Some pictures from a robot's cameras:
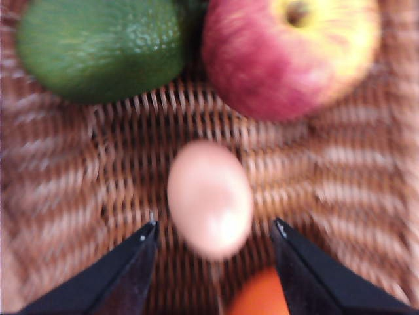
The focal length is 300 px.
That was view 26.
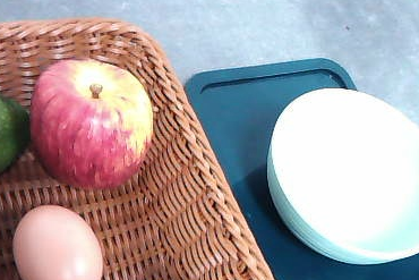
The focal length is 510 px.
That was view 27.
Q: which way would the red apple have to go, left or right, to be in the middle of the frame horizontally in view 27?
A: right
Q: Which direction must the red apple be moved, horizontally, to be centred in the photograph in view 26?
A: left
